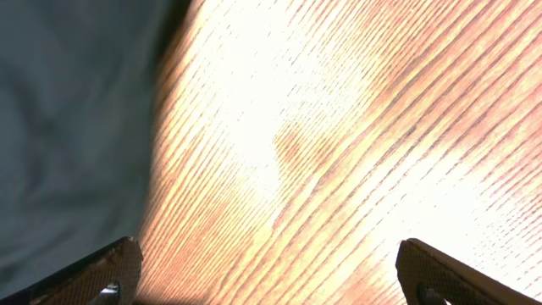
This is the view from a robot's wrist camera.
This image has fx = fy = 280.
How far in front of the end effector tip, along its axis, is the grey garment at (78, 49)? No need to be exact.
17 cm.

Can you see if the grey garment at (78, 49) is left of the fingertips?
Yep.

